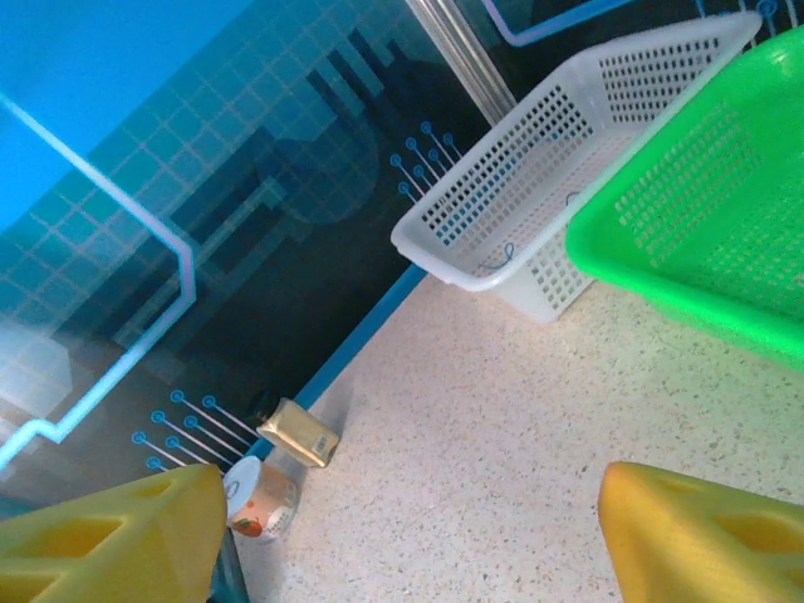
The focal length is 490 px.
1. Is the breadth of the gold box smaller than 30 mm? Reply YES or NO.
NO.
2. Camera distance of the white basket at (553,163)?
649 mm.
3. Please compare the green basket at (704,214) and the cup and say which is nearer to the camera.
The green basket.
